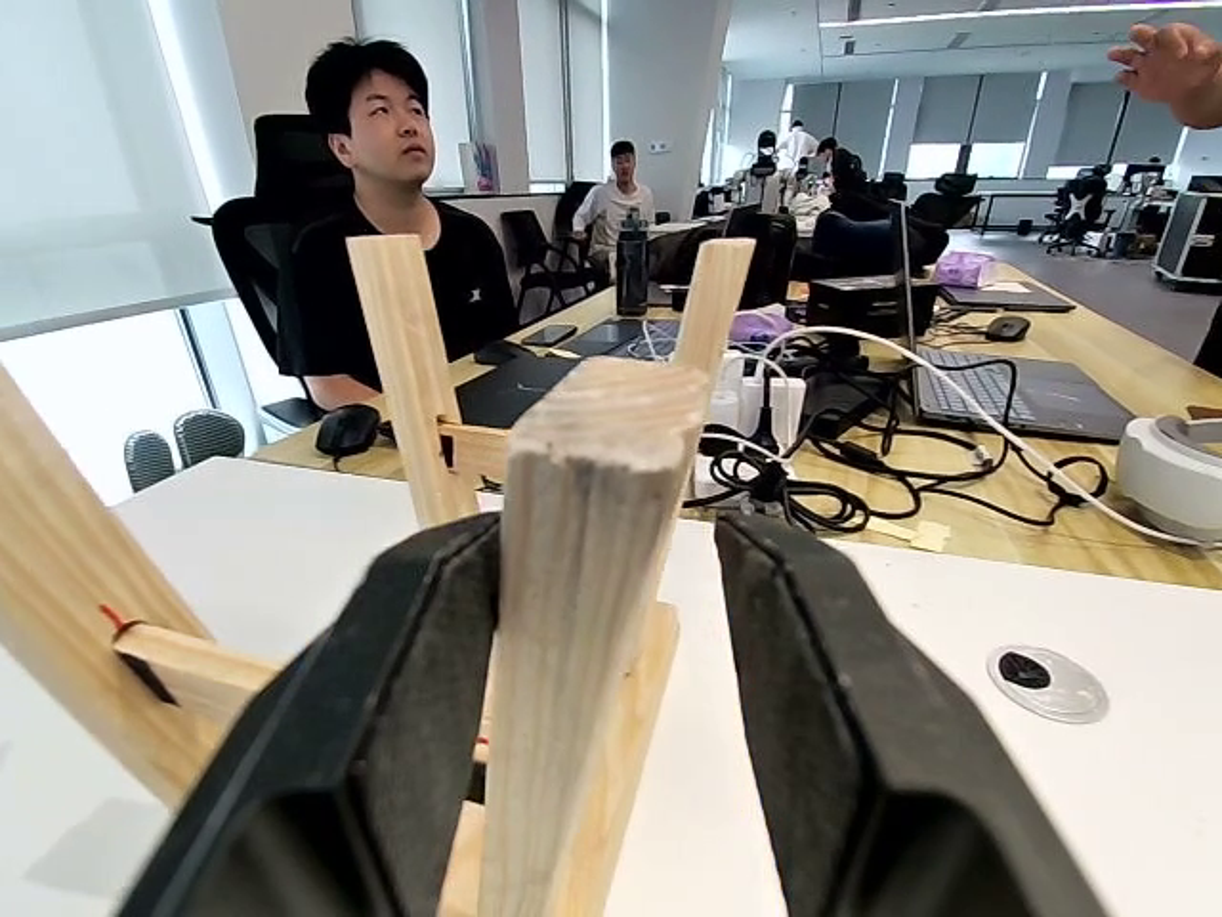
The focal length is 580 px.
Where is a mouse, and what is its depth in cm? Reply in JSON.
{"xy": [350, 428], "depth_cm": 65.2}
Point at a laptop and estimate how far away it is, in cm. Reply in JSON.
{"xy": [1058, 402], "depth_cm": 73.6}
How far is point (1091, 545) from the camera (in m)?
0.467
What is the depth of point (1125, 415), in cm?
69.8
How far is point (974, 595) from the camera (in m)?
0.400
